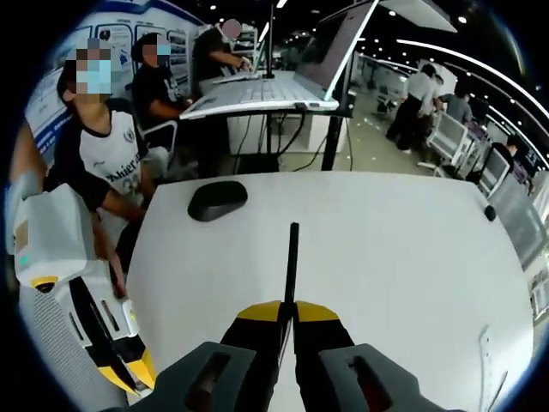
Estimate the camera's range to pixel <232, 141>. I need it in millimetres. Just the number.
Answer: 1583
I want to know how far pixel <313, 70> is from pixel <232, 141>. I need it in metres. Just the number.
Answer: 1.445
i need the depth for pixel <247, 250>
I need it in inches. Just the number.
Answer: 9.4
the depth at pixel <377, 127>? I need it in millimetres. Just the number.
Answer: 2758
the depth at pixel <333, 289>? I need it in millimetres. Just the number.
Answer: 207
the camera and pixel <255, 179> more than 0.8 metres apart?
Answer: no
